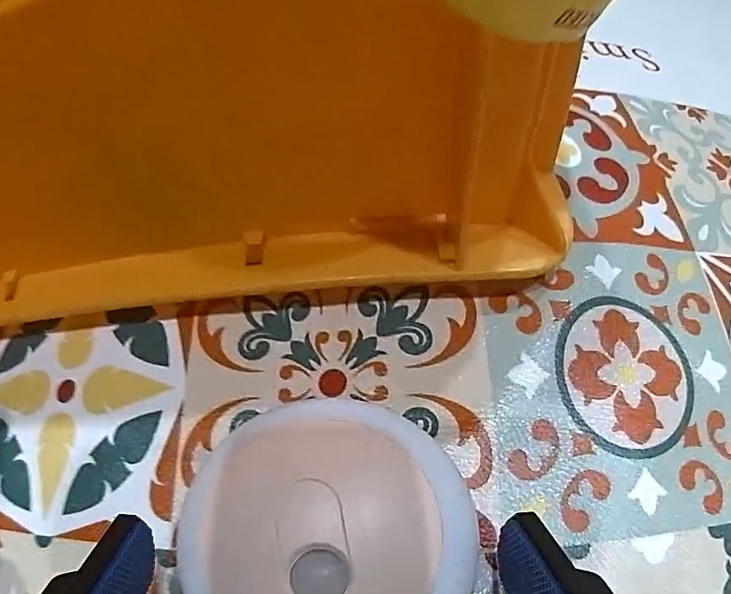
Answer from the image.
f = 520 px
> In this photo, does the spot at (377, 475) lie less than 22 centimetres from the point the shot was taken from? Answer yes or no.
Yes
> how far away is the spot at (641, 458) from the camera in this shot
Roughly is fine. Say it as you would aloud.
Thirteen centimetres
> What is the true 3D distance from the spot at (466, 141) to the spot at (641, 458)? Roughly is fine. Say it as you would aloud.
Ten centimetres
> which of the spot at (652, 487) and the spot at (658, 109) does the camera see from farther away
The spot at (658, 109)
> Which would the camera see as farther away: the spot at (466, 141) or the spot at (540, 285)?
The spot at (540, 285)
